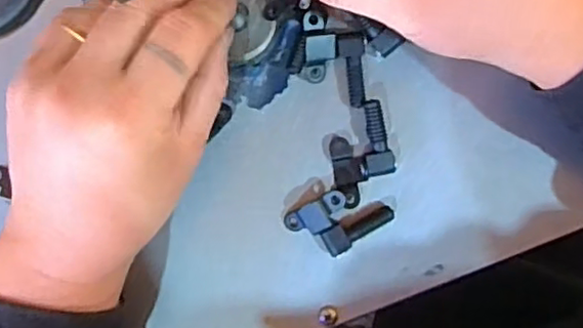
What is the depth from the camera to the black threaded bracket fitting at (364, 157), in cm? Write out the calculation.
Edge pixels: (357, 108), (357, 205)
Actual size across the view ≈ 4.7 cm
Size in pixels = 205 − 108 = 97 px
Focal length ≈ 650 px
Depth = focal length × actual size / size in pixels = 650 × 4.7 / 97 = 31.5 cm
